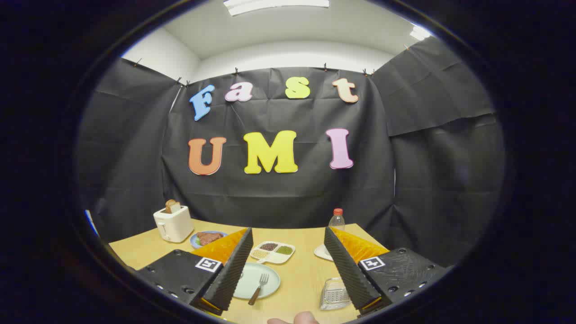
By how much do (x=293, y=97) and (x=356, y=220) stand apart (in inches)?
42.80

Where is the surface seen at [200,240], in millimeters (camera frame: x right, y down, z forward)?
(-405, 378, 460)

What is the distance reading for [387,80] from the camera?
0.743 metres

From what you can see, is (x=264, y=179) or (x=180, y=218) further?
(x=264, y=179)

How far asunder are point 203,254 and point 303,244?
0.606m

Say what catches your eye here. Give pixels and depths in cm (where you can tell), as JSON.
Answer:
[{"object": "white saucer", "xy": [322, 253], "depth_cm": 45.6}, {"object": "pale green plate", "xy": [251, 282]}, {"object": "red cap", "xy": [338, 211], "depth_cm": 45.1}, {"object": "wire cutlery holder", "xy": [334, 294]}]

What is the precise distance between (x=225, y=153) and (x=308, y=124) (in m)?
0.593

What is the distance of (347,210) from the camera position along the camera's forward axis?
88.7 centimetres

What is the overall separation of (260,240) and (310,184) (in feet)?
1.573

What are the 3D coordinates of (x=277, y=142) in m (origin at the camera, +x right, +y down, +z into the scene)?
(-0.093, -0.167, 0.913)

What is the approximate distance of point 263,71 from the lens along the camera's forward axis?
94.8cm

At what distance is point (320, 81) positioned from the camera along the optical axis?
37.56 inches

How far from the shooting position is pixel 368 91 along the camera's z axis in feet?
2.980

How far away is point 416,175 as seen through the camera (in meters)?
0.633

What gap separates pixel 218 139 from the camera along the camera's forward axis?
904mm

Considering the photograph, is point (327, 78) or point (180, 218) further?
point (327, 78)

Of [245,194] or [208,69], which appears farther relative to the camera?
[208,69]

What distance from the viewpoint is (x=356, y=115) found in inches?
35.40
